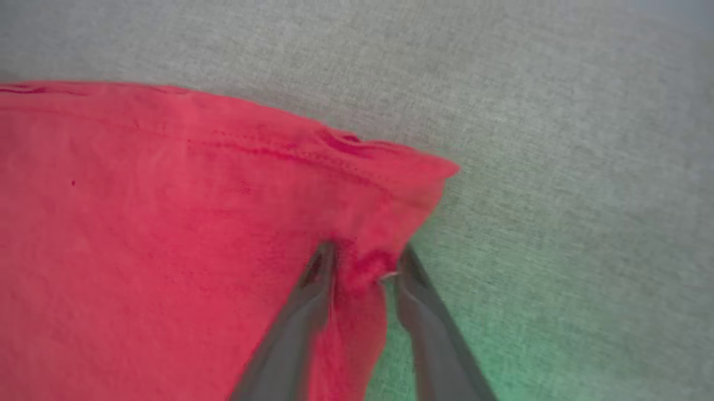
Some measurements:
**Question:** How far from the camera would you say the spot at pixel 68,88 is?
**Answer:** around 12.2 cm

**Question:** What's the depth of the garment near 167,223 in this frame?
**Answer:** around 11.0 cm

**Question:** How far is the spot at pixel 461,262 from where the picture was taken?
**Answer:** around 10.5 cm

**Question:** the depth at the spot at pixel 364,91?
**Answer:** around 11.3 cm

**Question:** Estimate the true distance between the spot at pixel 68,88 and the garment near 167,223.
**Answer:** around 8.4 cm

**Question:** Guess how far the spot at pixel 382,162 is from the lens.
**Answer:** around 10.5 cm

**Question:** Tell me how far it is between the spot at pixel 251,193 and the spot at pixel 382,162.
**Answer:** around 5.3 cm

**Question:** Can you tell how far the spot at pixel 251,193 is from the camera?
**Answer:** around 10.9 cm

